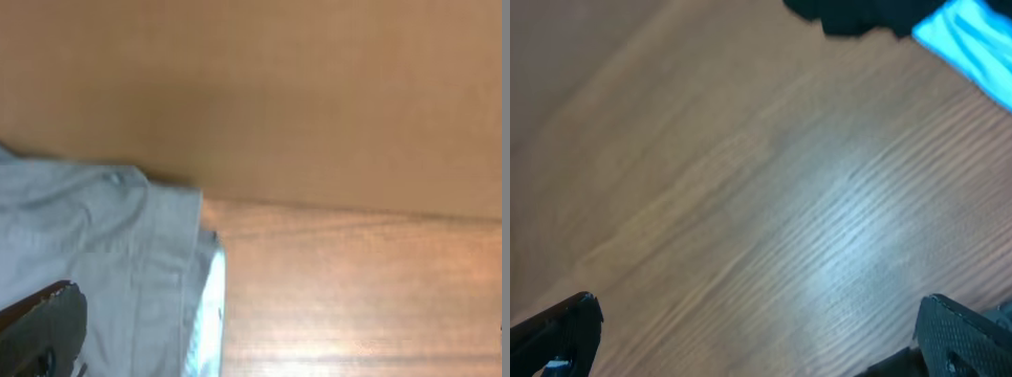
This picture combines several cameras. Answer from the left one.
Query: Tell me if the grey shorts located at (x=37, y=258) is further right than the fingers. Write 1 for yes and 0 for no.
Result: 0
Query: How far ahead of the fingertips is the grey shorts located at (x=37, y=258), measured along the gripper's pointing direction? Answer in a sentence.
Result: The along-axis distance from the fingertips to the grey shorts located at (x=37, y=258) works out to 21.8 cm.
